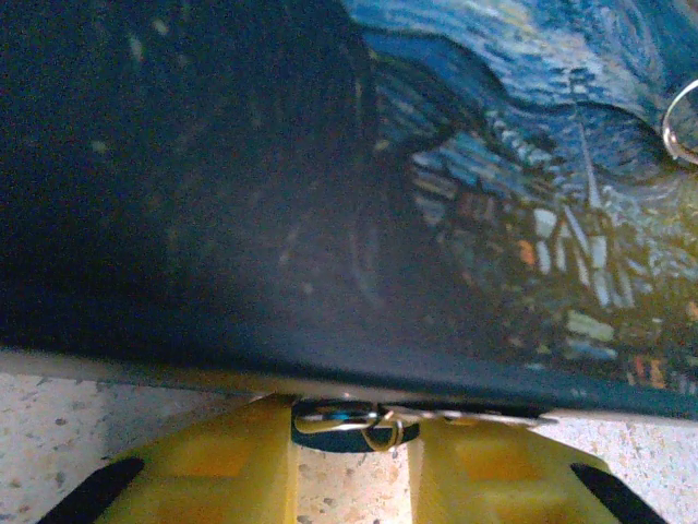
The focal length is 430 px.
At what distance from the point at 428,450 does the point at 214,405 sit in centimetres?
5.0

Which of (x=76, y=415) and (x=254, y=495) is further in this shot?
(x=76, y=415)

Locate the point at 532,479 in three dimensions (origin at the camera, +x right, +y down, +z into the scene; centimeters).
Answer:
(2.6, 3.1, 5.9)

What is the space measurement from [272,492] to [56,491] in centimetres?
4.5

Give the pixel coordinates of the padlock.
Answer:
[354, 420]

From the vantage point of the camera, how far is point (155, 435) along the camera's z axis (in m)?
0.087

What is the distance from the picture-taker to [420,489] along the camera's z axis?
0.252 ft

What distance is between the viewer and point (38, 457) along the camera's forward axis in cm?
7.7

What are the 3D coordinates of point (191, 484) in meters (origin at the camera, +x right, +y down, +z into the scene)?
(-0.022, 0.031, 0.058)

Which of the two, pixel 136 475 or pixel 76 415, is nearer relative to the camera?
pixel 136 475

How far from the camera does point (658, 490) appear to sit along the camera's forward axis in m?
0.166

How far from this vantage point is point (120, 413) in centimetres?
8.5

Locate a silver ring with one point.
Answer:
(678, 109)

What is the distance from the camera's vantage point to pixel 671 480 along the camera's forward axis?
0.563ft

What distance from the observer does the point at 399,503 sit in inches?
4.31

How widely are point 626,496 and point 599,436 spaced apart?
0.400 feet

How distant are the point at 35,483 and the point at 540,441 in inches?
3.49

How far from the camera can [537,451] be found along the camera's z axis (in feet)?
0.217
